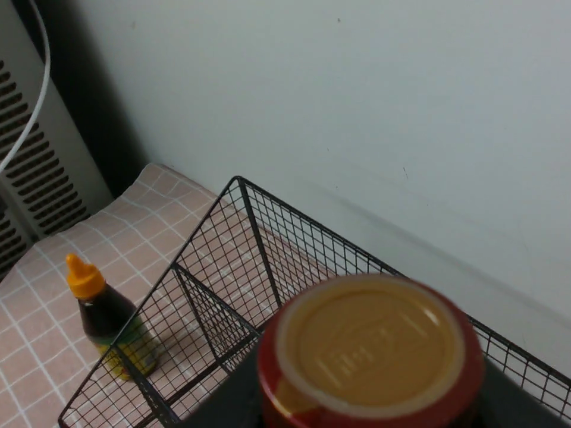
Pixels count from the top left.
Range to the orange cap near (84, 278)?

In this image, the depth of the orange cap near (84, 278) is roughly 52.0 centimetres.

